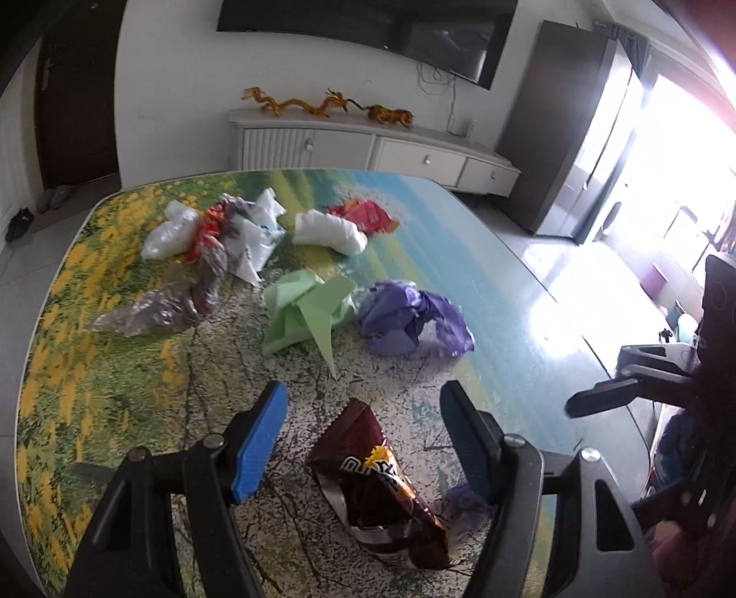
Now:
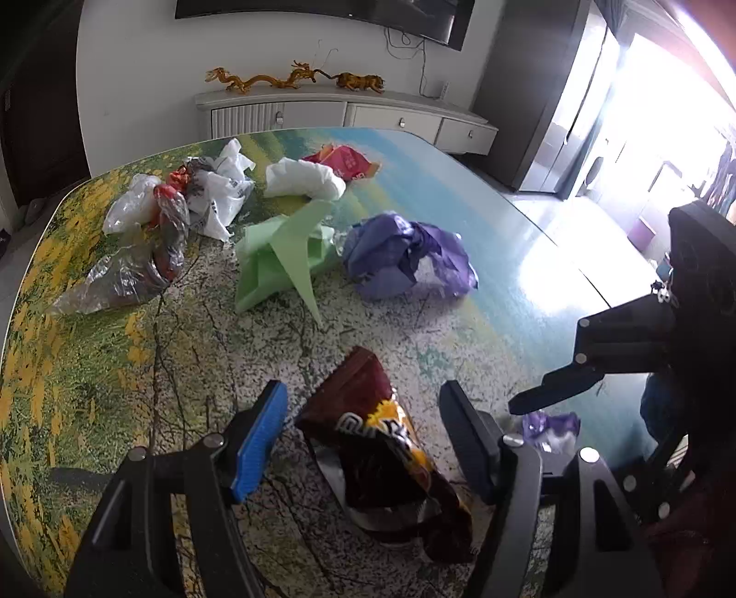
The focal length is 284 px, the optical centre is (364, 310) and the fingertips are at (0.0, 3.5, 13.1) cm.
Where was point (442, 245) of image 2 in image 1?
[444, 315]
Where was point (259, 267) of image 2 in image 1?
[286, 320]
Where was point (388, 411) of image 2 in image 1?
[380, 455]
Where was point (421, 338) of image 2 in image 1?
[417, 392]
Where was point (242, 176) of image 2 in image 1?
[274, 225]
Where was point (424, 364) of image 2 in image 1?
[417, 414]
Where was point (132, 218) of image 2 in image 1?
[170, 248]
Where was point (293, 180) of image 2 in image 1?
[320, 233]
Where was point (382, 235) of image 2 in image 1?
[393, 305]
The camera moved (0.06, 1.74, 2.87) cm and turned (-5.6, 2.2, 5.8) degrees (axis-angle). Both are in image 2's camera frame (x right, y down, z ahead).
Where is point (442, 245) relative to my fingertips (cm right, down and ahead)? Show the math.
Same point in image 1: (444, 315)
Lens distortion: too large to triangulate
Depth by eye ≈ 15.6 cm
Right of the camera ≈ 4.5 cm
Down from the camera ≈ -3.7 cm
From the fingertips = (right, down, depth) - fingertips = (4.5, -3.7, 15.6) - (0.0, 3.5, 13.1) = (4.5, -7.2, 2.5) cm
Between the fingers? no
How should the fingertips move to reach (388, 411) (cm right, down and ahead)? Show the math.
Same point in image 1: (380, 455)
Lens distortion: small
Without the rotation = (380, 455) rotated by (5.6, -2.2, -5.8) degrees = (381, 420)
Shift in y = 420 - 411 = 9 px, too small to triangulate
Depth by eye ≈ 9.3 cm
Right of the camera ≈ 0.8 cm
Down from the camera ≈ 3.5 cm
From the fingertips = (right, down, depth) - fingertips = (0.8, 3.5, 9.3) - (0.0, 3.5, 13.1) = (0.8, 0.0, -3.8) cm
Between the fingers? maybe
